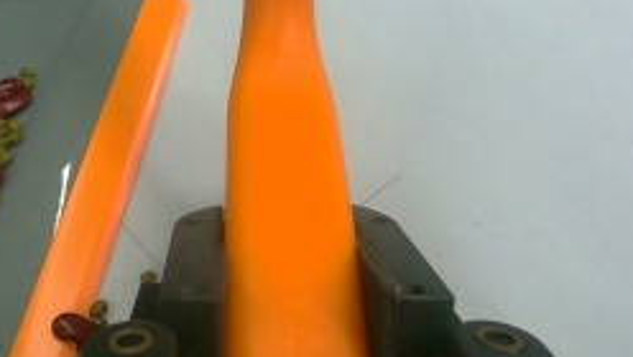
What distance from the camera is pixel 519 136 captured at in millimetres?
215

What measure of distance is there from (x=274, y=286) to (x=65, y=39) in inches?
6.61

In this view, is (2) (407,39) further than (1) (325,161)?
Yes

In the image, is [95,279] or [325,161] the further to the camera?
[95,279]

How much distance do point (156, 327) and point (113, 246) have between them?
4.08 inches

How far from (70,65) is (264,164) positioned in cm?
13.5

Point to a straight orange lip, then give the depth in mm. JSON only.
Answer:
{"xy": [98, 184], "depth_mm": 171}

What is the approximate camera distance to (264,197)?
96mm

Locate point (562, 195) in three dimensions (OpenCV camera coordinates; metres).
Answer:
(0.083, 0.006, 0.203)

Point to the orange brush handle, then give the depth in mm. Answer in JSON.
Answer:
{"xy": [292, 233], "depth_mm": 92}

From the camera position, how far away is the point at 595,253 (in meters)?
0.193

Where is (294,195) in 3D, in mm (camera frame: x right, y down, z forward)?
(-4, 3, 97)

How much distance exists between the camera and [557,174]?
208mm

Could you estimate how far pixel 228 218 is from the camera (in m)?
0.097

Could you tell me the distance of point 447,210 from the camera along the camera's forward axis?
0.193m

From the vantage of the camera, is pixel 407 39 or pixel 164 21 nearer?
pixel 164 21

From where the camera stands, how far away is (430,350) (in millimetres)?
78

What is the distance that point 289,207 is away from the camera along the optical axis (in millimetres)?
95
